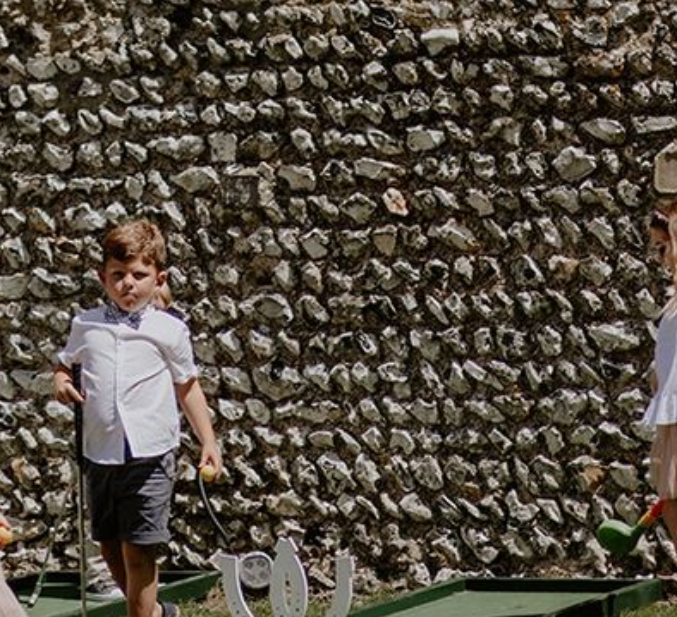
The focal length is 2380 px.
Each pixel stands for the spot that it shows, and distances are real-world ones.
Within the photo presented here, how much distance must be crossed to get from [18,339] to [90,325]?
2.31 m

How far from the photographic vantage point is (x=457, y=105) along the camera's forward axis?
32.9 ft

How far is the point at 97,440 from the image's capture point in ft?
27.5

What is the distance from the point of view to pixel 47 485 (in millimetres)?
10710

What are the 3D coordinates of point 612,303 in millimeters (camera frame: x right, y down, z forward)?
(1128, -21, 9853)

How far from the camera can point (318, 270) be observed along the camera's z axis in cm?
1026

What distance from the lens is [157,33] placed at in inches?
411

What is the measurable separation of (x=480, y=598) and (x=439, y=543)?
419 millimetres

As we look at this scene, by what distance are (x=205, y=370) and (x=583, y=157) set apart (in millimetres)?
1932

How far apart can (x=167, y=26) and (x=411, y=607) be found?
2769mm

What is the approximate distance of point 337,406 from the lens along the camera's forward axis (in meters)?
10.3

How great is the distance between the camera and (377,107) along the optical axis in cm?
1014

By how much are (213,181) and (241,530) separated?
1.53m

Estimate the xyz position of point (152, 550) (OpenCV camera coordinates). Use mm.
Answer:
(-652, 848, 8306)

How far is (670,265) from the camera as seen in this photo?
875 centimetres

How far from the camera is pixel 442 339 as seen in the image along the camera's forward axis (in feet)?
33.1

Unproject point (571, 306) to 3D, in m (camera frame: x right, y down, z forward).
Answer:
(0.96, -0.01, 9.90)

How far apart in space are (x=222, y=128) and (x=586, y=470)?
2165 mm

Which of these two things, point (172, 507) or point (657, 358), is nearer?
point (657, 358)
